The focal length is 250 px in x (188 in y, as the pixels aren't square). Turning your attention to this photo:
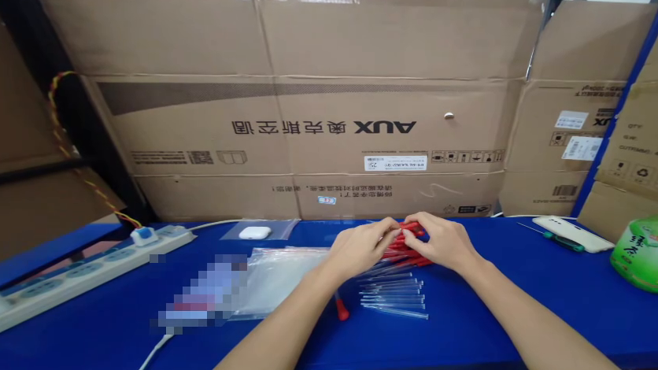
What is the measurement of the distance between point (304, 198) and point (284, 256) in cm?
20.0

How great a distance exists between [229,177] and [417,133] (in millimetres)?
467

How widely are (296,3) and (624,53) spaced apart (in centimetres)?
65.7

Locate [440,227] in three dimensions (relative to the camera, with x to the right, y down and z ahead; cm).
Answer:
(17.7, 9.2, 37.7)

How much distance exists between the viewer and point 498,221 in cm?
58.8

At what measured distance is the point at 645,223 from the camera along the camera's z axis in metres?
0.32

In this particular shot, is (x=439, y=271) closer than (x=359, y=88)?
Yes

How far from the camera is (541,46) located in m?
0.40

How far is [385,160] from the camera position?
1.846 ft

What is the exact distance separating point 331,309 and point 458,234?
0.25 metres

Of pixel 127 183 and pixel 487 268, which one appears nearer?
pixel 487 268

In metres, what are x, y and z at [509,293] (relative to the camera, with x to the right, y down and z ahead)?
(0.242, 0.196, 0.302)

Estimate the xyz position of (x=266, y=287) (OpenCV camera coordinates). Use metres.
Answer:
(-0.093, 0.216, 0.458)

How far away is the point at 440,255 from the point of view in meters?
0.38

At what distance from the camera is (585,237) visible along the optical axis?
47.0cm

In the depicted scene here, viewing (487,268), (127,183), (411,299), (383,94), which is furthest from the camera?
(127,183)

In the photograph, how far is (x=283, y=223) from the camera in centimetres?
68.0

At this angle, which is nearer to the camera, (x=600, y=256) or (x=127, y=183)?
(x=600, y=256)

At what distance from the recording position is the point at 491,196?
583mm

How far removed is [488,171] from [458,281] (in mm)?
338

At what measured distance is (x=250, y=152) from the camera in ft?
2.04

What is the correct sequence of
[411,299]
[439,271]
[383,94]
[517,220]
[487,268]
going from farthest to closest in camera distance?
1. [517,220]
2. [383,94]
3. [439,271]
4. [411,299]
5. [487,268]

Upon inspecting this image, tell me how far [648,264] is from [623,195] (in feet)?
0.73
